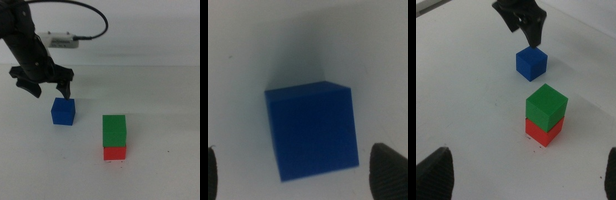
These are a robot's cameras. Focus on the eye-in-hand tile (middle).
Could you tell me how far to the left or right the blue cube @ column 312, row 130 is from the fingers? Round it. 0.01 m right
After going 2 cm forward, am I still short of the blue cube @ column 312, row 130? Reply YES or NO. YES
